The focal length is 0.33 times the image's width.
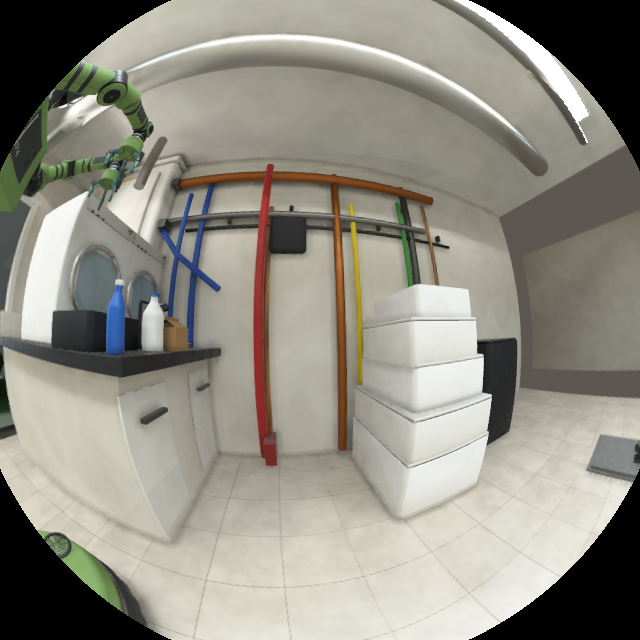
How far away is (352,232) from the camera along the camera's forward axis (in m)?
1.669

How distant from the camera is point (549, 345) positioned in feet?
8.780

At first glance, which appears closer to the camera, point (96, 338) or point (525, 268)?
point (96, 338)

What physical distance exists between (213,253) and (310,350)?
3.584 feet

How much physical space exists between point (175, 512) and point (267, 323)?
132.5 centimetres

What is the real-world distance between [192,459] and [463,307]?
5.720ft

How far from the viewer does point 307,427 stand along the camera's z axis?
4.917 ft

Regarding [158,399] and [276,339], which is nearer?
[158,399]

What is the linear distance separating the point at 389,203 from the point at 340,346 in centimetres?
149.6

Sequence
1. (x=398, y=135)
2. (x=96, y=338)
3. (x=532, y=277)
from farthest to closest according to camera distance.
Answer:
(x=532, y=277) → (x=398, y=135) → (x=96, y=338)

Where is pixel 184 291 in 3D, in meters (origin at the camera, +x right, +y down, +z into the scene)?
(-1.070, -0.225, 1.435)

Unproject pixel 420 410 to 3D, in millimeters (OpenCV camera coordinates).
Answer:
(437, 394, 798)

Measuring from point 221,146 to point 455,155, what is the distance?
2300 mm

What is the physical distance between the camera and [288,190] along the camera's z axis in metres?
1.664

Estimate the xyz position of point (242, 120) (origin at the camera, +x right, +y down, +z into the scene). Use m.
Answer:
(-0.643, -1.655, 1.125)

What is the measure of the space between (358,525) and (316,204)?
227.1 cm

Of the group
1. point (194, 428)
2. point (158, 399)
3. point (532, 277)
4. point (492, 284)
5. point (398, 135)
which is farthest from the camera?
point (532, 277)

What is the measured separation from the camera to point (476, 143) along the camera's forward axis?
1.130m

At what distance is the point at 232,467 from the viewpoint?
118.6 centimetres

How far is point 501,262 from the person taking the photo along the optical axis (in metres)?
2.107

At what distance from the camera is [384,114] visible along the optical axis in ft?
3.611

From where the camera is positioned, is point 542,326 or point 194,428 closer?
point 194,428

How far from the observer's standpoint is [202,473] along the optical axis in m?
0.960
